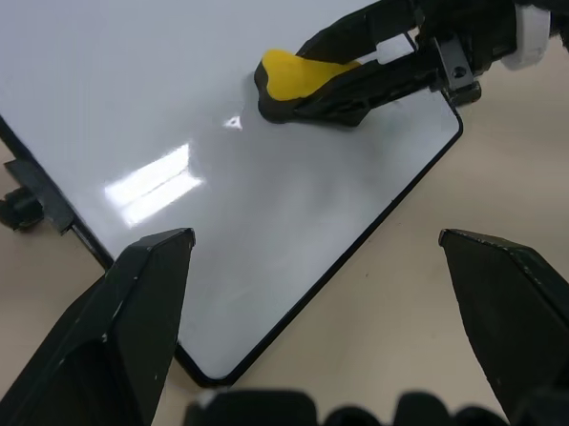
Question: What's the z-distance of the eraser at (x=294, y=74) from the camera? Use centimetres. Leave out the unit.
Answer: 20.7

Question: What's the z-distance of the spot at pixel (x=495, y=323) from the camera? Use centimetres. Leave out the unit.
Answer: 7.8

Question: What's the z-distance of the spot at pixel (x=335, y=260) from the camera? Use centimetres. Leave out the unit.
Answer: 21.6

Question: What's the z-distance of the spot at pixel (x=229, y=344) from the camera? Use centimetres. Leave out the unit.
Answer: 17.5

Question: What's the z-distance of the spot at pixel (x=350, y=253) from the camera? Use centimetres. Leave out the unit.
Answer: 21.9

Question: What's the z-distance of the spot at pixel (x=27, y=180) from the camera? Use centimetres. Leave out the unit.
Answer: 14.8

